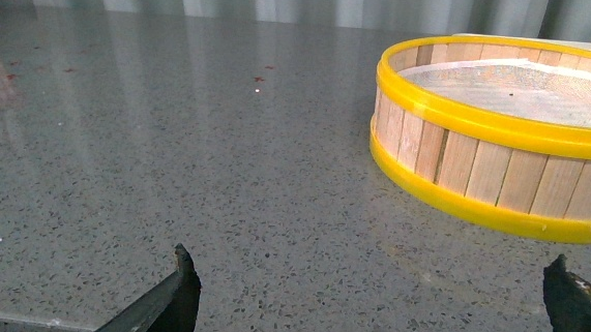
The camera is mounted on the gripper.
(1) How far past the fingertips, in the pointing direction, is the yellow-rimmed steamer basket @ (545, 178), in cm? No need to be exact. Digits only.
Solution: 11
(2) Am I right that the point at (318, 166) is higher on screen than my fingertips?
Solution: yes
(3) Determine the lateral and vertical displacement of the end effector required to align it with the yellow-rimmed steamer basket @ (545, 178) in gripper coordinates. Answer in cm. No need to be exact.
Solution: 10 right, then 3 down
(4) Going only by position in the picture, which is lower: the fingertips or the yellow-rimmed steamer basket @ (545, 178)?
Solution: the fingertips
